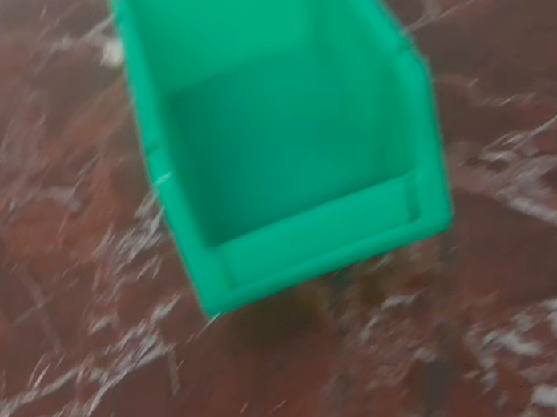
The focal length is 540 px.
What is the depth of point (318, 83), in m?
0.33
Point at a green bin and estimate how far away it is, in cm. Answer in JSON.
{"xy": [278, 80], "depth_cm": 34.3}
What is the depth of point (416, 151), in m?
0.23
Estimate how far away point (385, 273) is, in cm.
27.3
